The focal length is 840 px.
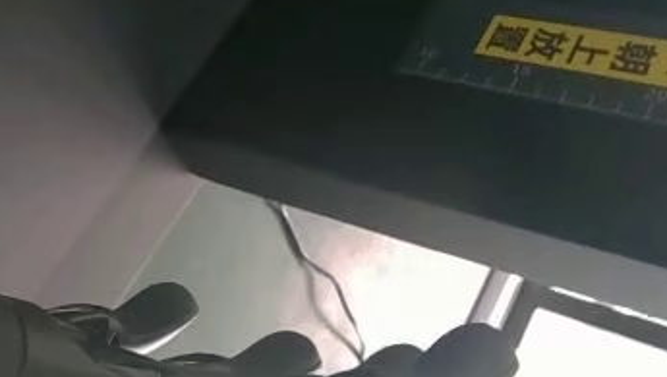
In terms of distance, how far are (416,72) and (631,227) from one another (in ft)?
0.335

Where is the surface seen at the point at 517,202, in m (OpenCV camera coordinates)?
(0.058, 0.004, 0.271)

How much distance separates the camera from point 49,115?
11.81 inches

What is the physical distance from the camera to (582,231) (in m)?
0.259

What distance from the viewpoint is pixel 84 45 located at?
0.306 m

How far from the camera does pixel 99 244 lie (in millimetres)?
339

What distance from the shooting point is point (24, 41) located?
0.929ft

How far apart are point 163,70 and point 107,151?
42 millimetres

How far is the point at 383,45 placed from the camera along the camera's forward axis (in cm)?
33.2

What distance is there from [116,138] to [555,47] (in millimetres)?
173

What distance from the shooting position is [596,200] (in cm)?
26.3

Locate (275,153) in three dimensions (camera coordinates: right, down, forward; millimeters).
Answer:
(-23, -14, 319)

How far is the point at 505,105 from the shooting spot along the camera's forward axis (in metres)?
0.295

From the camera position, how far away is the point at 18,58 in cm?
28.3

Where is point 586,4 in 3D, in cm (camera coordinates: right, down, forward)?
(9.3, -6.8, 30.9)

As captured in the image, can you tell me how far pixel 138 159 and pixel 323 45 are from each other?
9.1 centimetres

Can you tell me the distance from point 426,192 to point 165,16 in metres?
0.134
